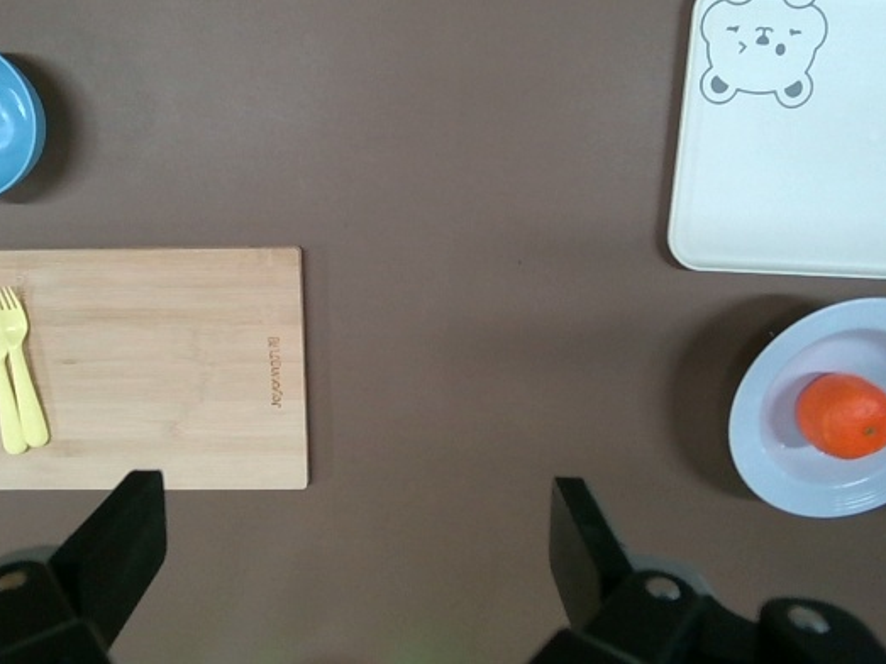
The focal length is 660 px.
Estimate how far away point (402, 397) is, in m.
0.64
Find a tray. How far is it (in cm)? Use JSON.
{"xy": [807, 171], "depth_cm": 60.9}
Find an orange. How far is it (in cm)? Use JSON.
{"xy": [847, 417], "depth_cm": 58.6}
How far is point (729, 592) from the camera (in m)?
0.68
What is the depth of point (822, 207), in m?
0.61
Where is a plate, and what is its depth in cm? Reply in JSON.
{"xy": [878, 337], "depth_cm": 61.9}
